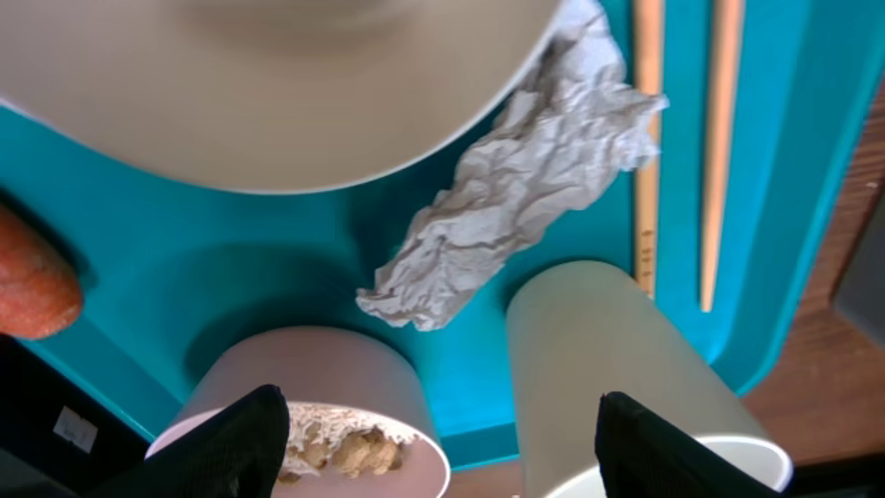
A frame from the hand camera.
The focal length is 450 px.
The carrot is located 141 mm from the end effector's fingertips.
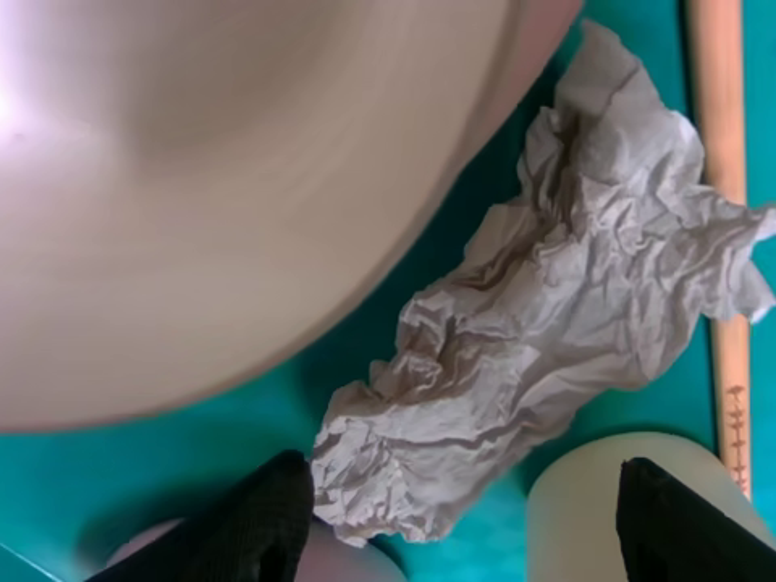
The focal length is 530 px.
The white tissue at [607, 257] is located 47 mm from the end effector's fingertips.
